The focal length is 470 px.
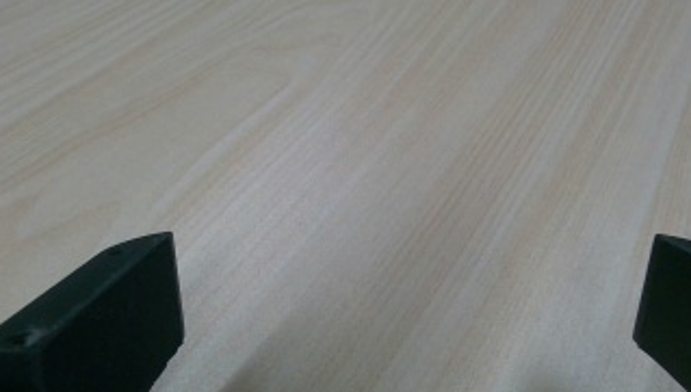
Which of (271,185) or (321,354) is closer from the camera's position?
(321,354)

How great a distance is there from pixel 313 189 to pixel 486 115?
0.067 metres

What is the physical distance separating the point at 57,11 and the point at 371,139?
14.4 centimetres

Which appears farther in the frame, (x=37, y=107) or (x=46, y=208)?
(x=37, y=107)

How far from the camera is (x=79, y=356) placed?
0.203ft

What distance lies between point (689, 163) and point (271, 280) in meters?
0.138

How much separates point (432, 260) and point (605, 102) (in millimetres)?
96

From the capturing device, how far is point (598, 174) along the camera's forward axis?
145 millimetres

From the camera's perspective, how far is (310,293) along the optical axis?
120mm

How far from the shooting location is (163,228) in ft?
0.433

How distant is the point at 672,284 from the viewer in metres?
0.078

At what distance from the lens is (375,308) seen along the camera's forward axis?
117 mm

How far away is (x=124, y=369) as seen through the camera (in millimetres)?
71

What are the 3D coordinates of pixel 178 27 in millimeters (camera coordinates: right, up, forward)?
(-66, 67, 192)

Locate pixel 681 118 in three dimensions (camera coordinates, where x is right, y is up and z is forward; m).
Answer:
(0.119, 0.028, 0.162)

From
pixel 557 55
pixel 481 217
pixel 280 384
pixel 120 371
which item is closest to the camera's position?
pixel 120 371

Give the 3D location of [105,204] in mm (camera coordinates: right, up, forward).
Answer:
(-69, -3, 137)

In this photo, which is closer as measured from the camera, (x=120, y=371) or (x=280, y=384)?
(x=120, y=371)

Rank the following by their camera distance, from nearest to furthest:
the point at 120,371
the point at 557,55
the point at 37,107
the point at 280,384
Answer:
the point at 120,371 < the point at 280,384 < the point at 37,107 < the point at 557,55

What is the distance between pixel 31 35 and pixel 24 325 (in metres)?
0.170

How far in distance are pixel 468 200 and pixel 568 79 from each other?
74 mm

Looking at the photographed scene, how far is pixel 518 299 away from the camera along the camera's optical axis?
11.8cm

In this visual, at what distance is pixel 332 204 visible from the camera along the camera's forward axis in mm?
137
